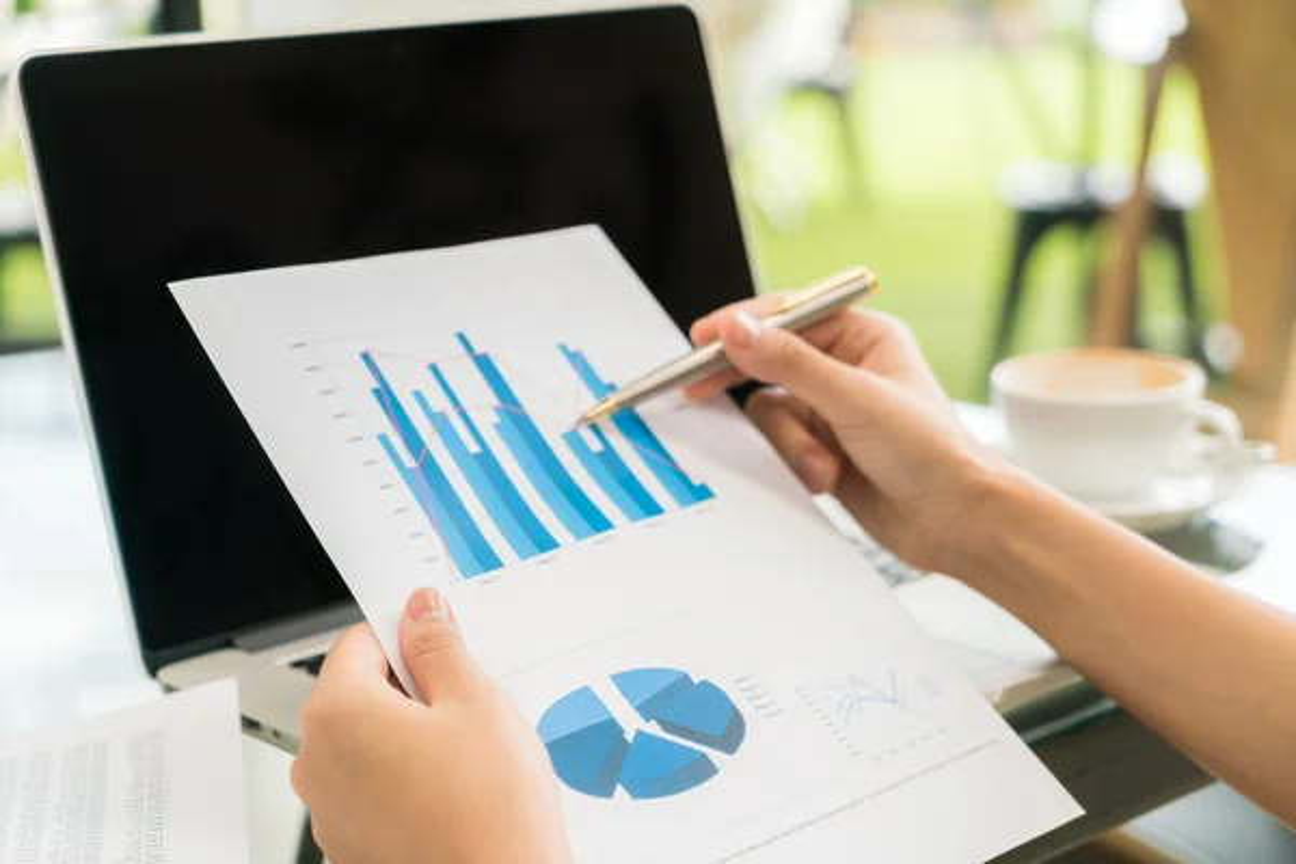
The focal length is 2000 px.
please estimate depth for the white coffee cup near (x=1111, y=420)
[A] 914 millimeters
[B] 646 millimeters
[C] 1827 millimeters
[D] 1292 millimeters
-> [A]
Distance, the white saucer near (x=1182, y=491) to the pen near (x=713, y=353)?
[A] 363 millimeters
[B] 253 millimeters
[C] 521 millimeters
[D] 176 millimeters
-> [B]
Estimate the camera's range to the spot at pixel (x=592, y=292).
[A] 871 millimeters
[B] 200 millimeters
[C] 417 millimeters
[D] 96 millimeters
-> [A]
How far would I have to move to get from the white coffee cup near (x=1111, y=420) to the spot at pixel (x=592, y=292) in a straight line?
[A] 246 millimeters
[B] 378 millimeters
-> [A]
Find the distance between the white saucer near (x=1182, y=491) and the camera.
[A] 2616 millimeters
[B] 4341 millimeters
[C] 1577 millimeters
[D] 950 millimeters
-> [D]
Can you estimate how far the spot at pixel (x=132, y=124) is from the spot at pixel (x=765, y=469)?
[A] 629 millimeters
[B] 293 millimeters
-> [B]
